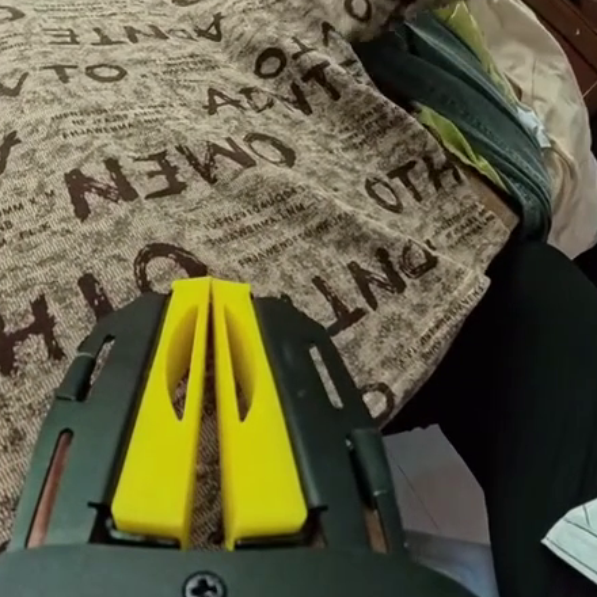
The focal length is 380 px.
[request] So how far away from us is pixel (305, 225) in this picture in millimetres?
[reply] 234 millimeters.
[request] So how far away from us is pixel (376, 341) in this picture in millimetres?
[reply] 218 millimeters.
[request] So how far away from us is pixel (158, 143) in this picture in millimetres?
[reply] 214 millimeters.
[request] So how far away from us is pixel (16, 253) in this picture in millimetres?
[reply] 144 millimeters.
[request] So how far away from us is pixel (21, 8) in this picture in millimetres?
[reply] 218 millimeters.
